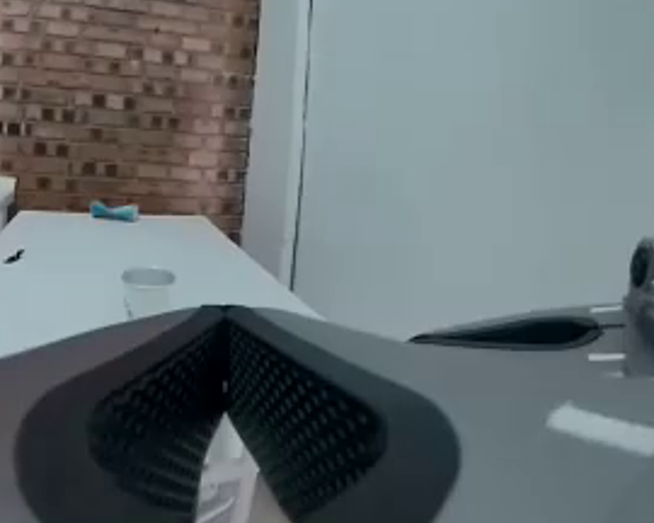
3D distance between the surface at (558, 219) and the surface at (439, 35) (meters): 0.363
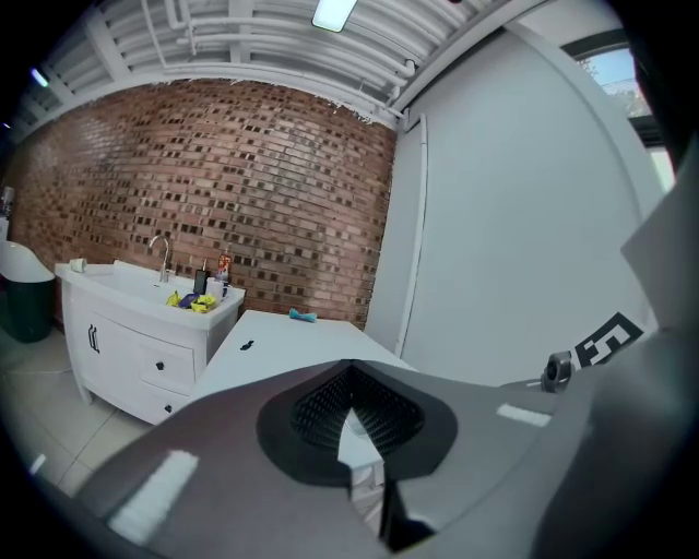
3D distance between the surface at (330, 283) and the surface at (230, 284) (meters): 0.618
